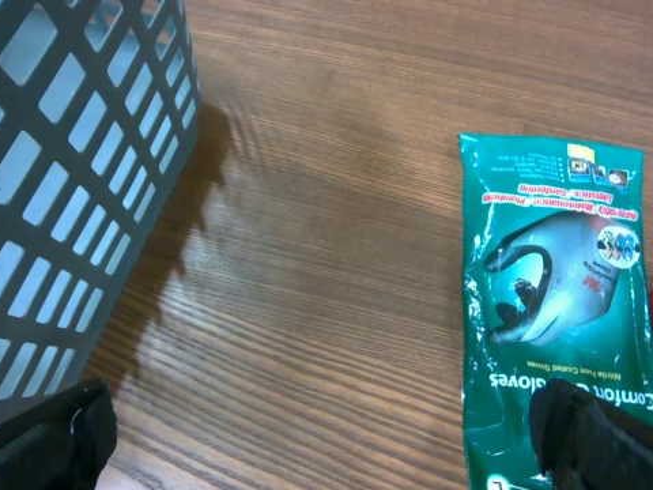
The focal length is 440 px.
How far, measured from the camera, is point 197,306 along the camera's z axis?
1.026ft

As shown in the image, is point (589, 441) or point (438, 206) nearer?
point (589, 441)

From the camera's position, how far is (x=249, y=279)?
0.319m

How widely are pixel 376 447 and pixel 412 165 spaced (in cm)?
20.8

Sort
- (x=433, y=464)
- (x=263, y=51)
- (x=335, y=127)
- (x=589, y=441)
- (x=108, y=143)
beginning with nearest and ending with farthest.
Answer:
(x=589, y=441), (x=108, y=143), (x=433, y=464), (x=335, y=127), (x=263, y=51)

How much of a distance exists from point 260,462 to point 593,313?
241mm

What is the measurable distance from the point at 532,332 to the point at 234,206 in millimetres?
230

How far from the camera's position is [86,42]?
0.179 m

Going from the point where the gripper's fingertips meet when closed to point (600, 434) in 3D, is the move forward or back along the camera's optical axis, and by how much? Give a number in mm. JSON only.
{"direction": "back", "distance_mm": 20}

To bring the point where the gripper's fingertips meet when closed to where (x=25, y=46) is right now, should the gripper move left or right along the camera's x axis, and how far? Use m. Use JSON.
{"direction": "left", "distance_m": 0.103}

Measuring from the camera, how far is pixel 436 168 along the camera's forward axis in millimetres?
350

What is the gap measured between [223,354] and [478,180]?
8.70 inches

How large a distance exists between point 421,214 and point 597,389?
0.541 ft

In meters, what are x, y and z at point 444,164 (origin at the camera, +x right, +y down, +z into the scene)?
(0.094, -0.065, 0.352)

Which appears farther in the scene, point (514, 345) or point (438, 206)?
point (438, 206)

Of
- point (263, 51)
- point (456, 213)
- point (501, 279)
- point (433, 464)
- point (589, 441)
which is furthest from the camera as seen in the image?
point (263, 51)

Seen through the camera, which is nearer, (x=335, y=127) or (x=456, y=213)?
(x=456, y=213)

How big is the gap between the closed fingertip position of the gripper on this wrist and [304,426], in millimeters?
210

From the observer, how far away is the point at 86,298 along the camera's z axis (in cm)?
25.7

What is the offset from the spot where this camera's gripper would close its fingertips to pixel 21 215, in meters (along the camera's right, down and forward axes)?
(-0.123, -0.046, 0.083)

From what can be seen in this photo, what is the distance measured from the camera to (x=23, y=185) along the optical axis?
17.4 centimetres

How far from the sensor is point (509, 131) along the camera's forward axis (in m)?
0.362

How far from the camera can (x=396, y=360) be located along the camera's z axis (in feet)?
0.988

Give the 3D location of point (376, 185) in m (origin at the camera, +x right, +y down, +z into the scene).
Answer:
(0.039, -0.046, 0.345)

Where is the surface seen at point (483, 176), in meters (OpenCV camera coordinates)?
(0.116, -0.051, 0.325)

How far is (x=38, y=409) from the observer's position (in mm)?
77

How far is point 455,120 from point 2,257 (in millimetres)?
322
